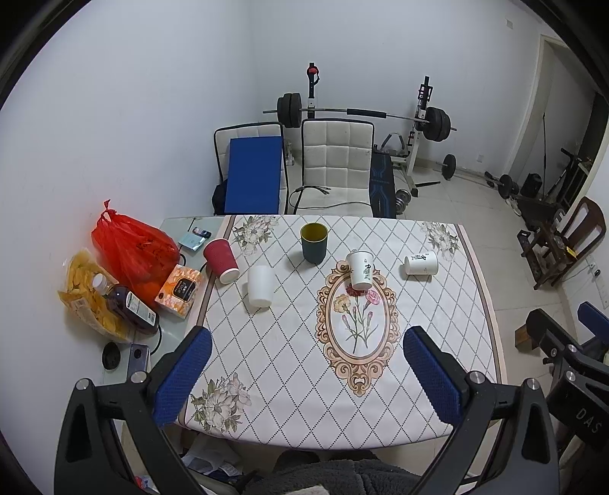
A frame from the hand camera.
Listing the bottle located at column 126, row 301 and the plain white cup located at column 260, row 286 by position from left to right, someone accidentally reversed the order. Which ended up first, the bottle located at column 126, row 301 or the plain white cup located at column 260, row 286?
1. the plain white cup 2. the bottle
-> 1. the plain white cup
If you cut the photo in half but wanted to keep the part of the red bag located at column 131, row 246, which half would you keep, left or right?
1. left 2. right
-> 1. left
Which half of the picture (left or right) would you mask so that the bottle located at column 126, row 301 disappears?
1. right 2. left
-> 2. left
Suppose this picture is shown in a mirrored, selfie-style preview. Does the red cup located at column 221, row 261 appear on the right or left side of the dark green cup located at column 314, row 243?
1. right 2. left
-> 1. right
